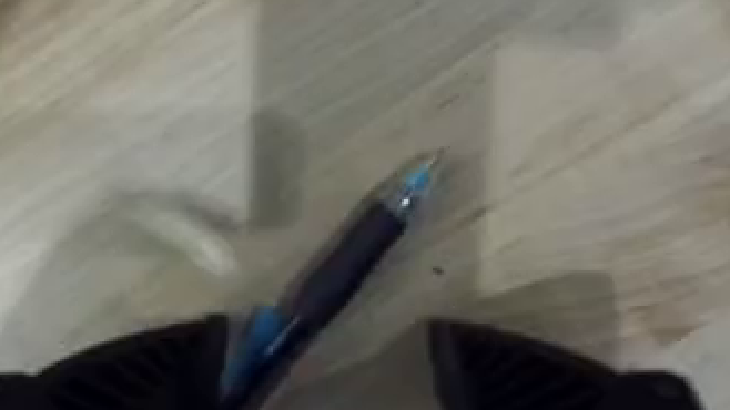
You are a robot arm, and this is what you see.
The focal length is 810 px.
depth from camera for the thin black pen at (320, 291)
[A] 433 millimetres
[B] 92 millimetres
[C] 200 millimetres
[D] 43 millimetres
C
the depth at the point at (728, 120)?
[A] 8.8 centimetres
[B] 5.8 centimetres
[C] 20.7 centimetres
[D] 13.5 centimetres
C
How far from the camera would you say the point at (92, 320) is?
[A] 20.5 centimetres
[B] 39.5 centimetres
A
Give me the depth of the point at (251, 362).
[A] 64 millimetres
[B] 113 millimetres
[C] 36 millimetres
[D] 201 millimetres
D
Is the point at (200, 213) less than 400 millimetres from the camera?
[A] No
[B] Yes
B
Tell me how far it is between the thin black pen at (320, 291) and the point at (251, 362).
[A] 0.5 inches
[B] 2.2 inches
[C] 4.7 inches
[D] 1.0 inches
D
